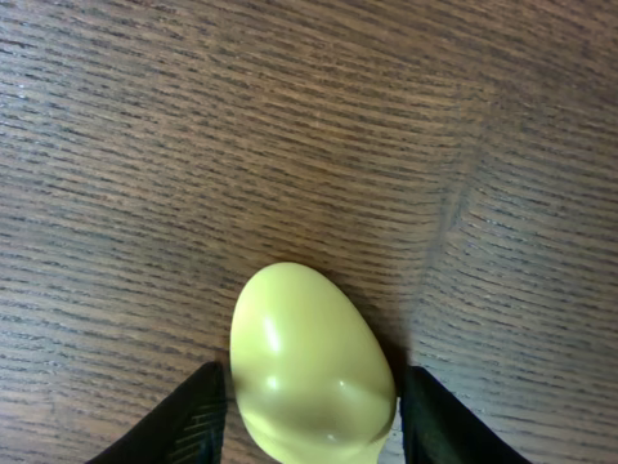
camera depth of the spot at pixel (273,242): 9.0 cm
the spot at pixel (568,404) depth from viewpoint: 10.5 cm
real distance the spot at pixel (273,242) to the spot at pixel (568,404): 8.5 cm
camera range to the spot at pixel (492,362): 10.0 cm
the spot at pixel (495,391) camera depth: 10.2 cm
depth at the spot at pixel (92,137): 8.3 cm
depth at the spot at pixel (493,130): 8.7 cm
